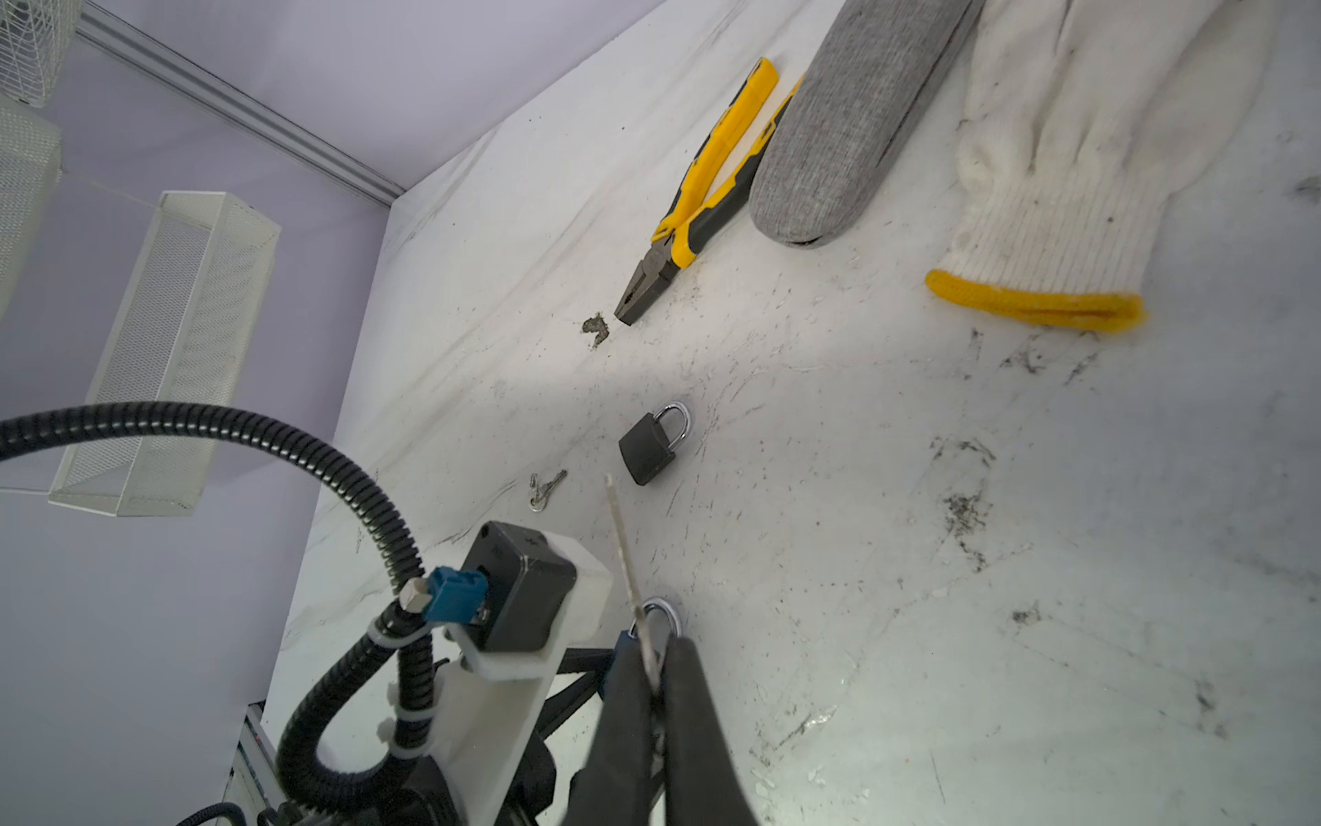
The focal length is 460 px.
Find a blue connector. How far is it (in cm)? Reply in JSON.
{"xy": [456, 586], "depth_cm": 14.1}
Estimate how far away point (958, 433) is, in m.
0.190
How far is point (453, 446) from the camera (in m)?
0.444
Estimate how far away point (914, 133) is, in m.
0.230
